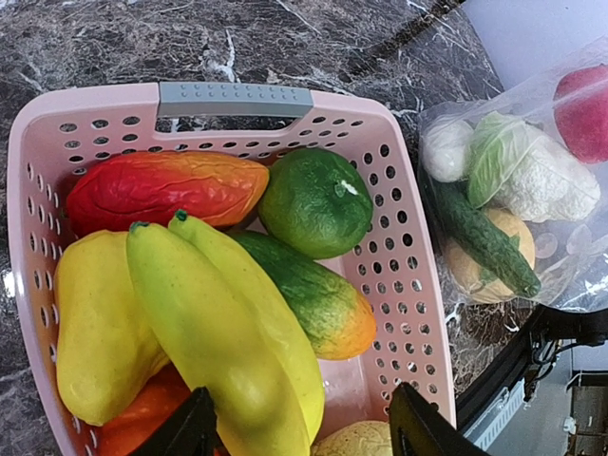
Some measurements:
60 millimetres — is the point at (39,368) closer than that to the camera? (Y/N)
N.
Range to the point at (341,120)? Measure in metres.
0.185 metres.
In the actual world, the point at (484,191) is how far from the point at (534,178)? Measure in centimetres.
4.2 centimetres.
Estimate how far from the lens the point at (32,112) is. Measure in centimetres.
9.4 centimetres.
